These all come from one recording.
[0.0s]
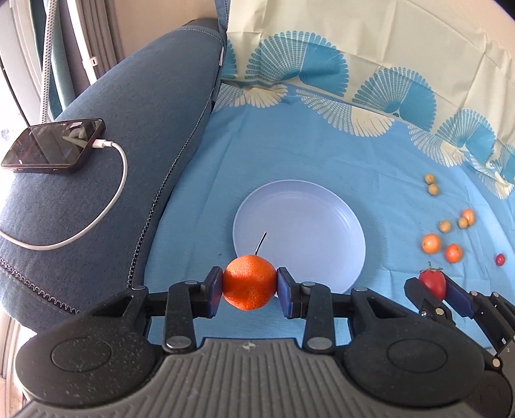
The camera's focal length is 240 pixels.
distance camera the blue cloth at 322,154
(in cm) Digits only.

45.1

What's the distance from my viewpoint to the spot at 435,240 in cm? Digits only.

33.2

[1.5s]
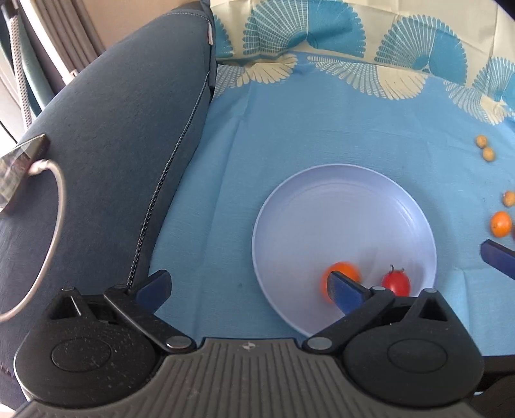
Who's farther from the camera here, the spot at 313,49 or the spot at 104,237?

spot at 313,49

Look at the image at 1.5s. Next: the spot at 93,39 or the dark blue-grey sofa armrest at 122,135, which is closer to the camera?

dark blue-grey sofa armrest at 122,135

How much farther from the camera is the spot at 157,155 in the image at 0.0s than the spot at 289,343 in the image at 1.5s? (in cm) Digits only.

24.6

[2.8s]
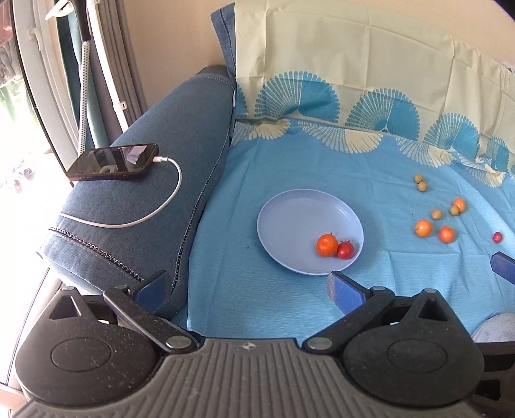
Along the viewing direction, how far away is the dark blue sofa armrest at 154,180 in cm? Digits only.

32.8

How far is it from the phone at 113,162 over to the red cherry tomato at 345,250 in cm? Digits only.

40.1

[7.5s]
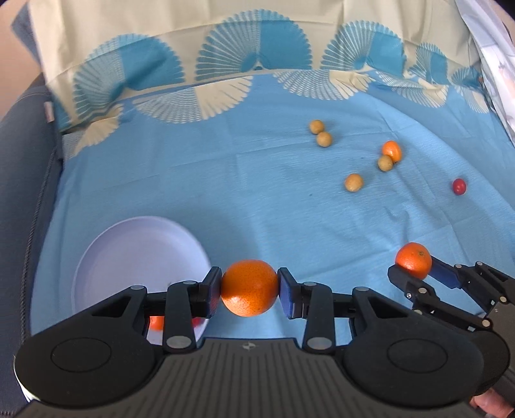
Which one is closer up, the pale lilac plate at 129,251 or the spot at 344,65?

pale lilac plate at 129,251

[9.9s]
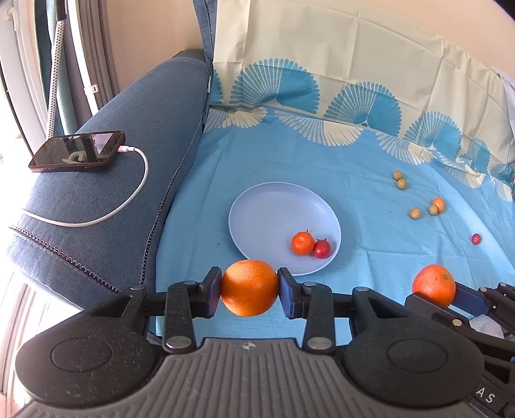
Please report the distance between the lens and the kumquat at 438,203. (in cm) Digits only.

48.0

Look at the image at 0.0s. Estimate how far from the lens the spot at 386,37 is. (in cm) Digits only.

38.9

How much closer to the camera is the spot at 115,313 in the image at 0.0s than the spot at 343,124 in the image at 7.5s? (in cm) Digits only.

32.6

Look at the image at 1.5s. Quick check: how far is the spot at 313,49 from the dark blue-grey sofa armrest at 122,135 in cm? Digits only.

42.1

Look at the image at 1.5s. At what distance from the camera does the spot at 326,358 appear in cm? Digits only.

5.3

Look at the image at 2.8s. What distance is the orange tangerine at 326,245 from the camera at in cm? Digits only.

38.2

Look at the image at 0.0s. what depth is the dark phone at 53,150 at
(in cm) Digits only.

18.9

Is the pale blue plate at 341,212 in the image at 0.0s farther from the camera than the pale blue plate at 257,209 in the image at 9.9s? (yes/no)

no

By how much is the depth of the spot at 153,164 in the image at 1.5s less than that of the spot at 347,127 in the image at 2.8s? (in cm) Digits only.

42.1

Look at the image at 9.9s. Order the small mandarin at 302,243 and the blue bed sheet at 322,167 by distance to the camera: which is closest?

small mandarin

